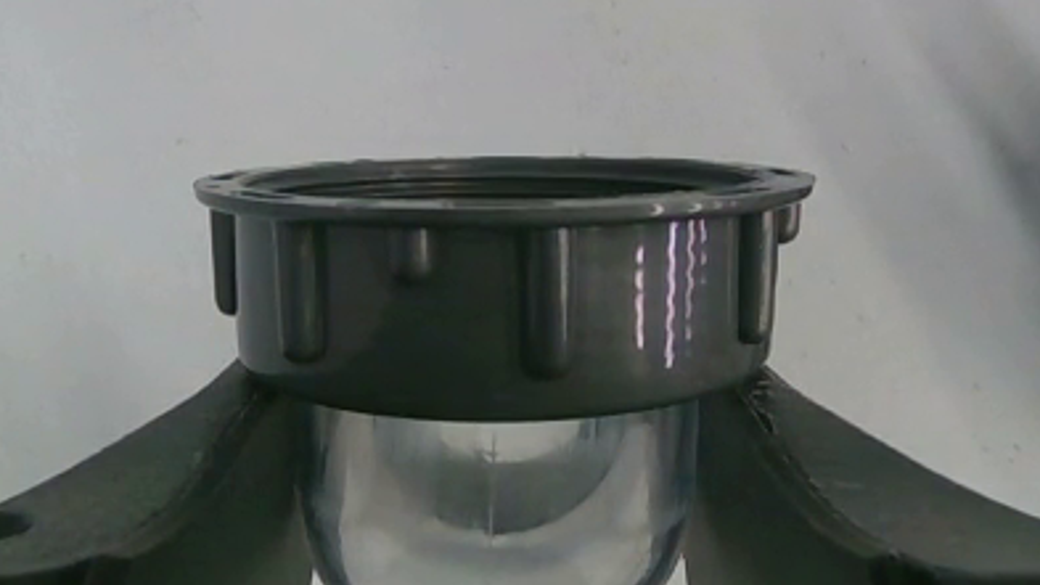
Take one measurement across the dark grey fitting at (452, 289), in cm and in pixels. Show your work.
True span ≈ 6.2 cm
Opposite edges: (217, 294), (773, 284)
Span in the image = √((773 − 217)² + (294 − 284)²) = 556 px
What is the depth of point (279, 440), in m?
0.111
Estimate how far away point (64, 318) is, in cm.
32.8
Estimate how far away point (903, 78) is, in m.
0.531
